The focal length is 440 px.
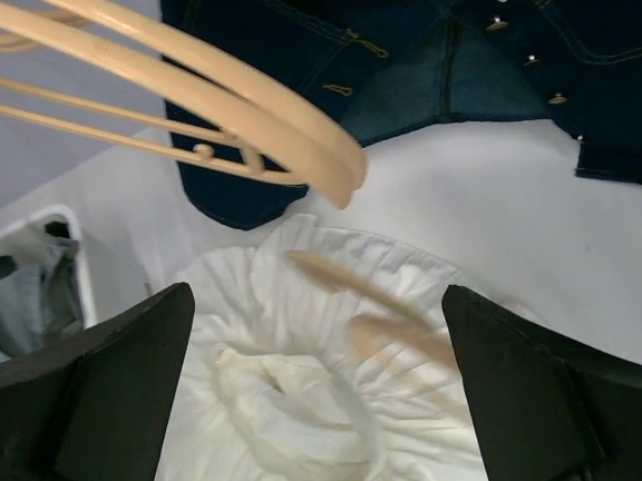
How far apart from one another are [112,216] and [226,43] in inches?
17.44

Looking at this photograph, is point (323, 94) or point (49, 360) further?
point (323, 94)

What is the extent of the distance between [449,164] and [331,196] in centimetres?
36.7

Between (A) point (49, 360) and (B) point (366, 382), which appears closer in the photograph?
(A) point (49, 360)

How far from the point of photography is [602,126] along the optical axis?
47.4 cm

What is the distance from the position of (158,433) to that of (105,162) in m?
0.728

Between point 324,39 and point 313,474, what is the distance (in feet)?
1.393

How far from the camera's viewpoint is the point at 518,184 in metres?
0.542

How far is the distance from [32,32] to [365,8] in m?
0.233

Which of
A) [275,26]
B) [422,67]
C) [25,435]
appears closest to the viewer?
[25,435]

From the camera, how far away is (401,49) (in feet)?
1.218

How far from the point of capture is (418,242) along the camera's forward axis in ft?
1.802

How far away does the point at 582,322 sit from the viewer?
0.468 meters

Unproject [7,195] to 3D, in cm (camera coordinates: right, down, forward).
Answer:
(-54.0, -7.8, 74.9)

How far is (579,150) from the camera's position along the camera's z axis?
1.761 feet

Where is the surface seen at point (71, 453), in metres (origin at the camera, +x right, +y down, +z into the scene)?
(-0.045, 0.039, 0.078)

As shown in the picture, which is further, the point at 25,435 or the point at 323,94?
the point at 323,94

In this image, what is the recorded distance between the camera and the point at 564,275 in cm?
49.0

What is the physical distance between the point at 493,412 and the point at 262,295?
46.4 centimetres

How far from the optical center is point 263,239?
0.595 m

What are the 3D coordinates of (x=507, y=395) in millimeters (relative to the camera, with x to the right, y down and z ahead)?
(45, 37, 102)

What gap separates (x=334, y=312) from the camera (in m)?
0.518

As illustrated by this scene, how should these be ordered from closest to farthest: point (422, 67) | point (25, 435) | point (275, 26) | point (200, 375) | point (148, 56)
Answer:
point (25, 435)
point (148, 56)
point (275, 26)
point (422, 67)
point (200, 375)
